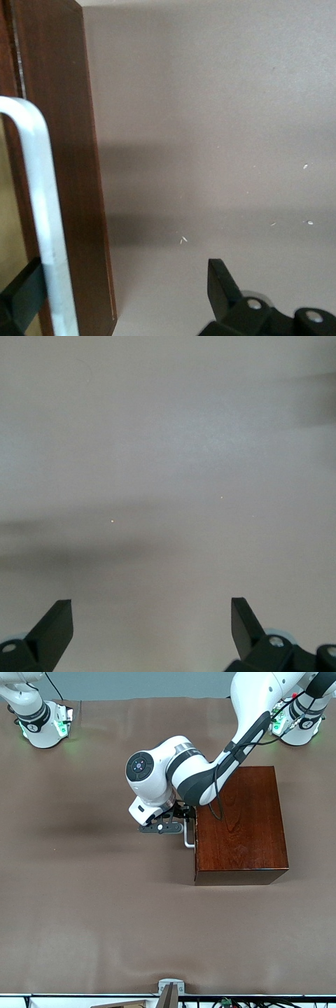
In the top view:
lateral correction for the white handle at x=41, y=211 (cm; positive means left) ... 4
